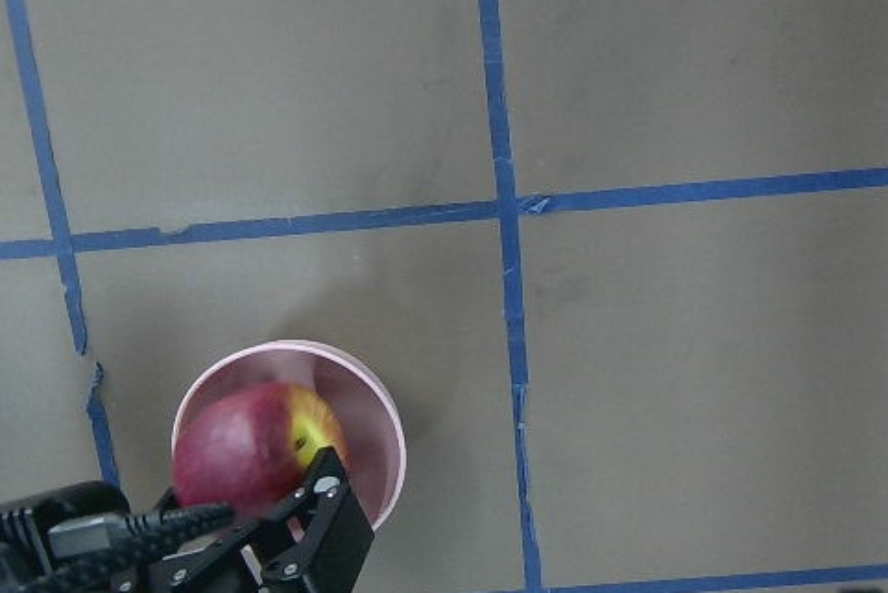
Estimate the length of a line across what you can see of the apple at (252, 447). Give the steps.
Actual size ≈ 8.2 cm
Opposite edges: (175, 494), (326, 404)
Apparent size = √((326 − 175)² + (494 − 404)²) = 176 px
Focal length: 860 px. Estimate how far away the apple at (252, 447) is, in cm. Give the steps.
Depth = focal length × actual size / apparent size = 860 × 8.2 / 176 = 40.1 cm
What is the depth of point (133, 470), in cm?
50.2
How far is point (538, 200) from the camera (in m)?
0.462
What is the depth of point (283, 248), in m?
0.468
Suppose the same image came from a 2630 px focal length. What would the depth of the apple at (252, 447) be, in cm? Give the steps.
Depth = focal length × actual size / apparent size = 2630 × 8.2 / 176 = 122.5 cm
